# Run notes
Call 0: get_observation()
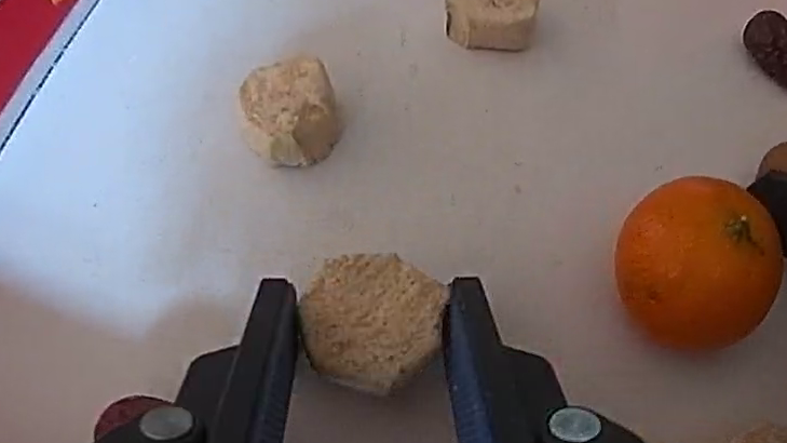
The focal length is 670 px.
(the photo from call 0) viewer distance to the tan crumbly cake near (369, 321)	111 mm
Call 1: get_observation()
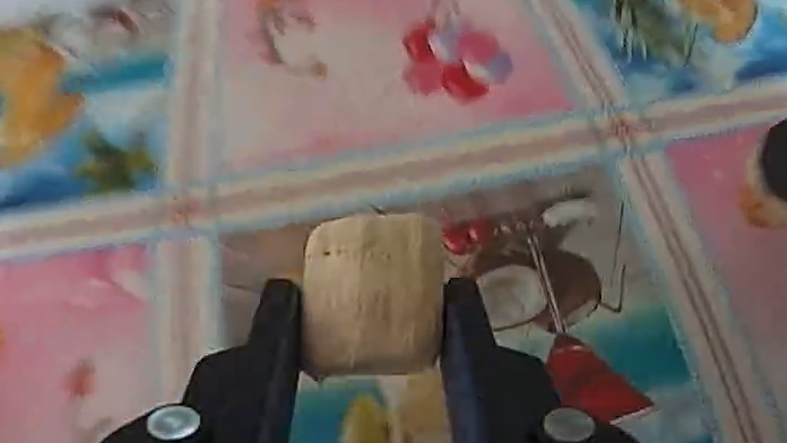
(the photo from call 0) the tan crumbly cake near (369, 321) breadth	25 mm
